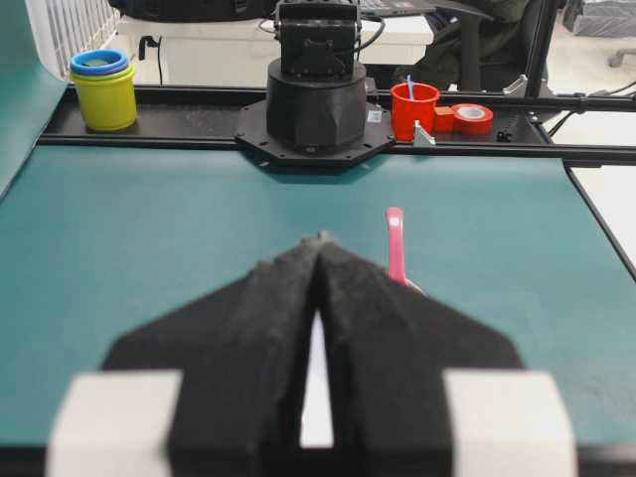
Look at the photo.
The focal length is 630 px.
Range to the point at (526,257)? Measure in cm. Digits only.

63.2

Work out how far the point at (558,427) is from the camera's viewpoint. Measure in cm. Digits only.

6.0

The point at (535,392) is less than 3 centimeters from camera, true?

no

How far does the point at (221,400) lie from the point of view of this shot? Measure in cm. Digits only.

6.2

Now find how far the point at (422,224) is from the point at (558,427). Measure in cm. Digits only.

62.5

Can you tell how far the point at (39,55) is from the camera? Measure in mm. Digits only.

835

